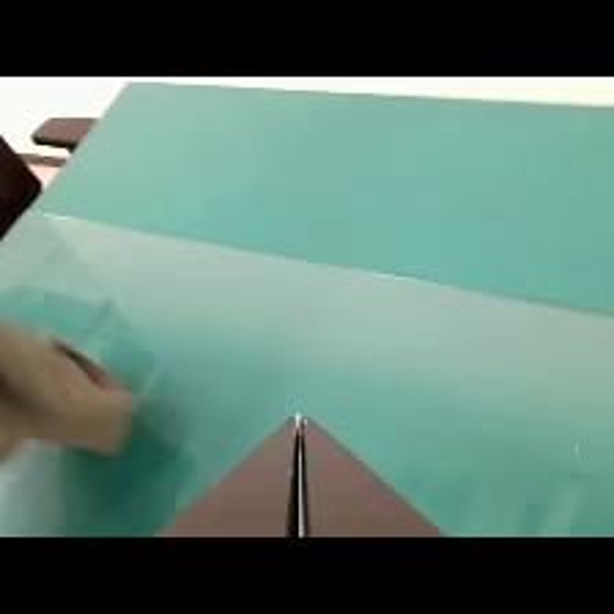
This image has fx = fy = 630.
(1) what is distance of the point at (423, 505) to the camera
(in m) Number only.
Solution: 0.522
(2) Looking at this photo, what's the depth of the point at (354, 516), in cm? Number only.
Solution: 10.9
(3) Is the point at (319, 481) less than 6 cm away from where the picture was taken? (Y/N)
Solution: N.
